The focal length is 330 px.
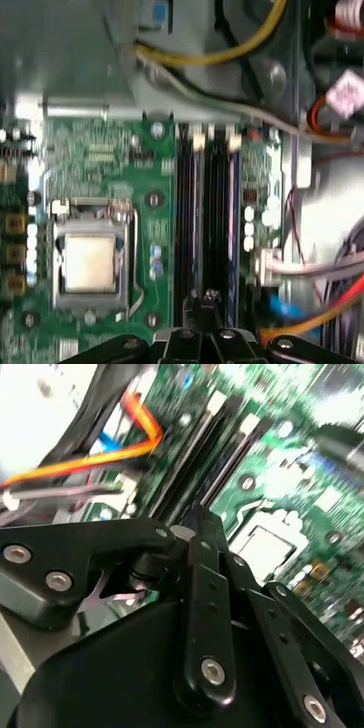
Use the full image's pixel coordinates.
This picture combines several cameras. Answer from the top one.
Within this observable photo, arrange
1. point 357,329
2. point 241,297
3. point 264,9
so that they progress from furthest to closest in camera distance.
point 264,9 → point 241,297 → point 357,329

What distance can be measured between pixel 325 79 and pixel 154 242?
0.154m

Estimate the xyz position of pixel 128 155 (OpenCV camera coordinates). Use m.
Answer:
(-0.033, -0.016, 0.206)

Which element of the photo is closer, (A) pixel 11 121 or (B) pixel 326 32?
(B) pixel 326 32

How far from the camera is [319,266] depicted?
0.169 meters

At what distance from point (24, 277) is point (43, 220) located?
0.035 m

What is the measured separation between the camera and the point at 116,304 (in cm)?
20.2

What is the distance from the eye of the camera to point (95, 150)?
0.671 feet

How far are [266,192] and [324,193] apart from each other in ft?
0.159

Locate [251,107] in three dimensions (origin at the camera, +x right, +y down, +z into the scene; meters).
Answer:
(0.042, -0.046, 0.205)

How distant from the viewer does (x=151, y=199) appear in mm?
206

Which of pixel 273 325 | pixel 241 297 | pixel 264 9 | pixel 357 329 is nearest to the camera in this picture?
pixel 357 329

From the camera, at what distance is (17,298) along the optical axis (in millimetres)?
202

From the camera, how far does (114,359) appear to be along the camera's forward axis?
9.1 cm

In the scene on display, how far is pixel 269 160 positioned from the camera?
21.1 centimetres

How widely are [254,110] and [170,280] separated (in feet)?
0.386

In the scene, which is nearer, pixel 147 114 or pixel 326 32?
pixel 326 32

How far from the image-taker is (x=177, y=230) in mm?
205

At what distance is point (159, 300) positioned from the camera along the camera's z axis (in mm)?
208

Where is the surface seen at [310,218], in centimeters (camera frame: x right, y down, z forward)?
(8.8, 2.5, 22.8)

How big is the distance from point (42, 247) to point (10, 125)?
0.077m

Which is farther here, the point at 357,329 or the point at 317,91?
the point at 317,91

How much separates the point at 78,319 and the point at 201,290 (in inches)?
3.09
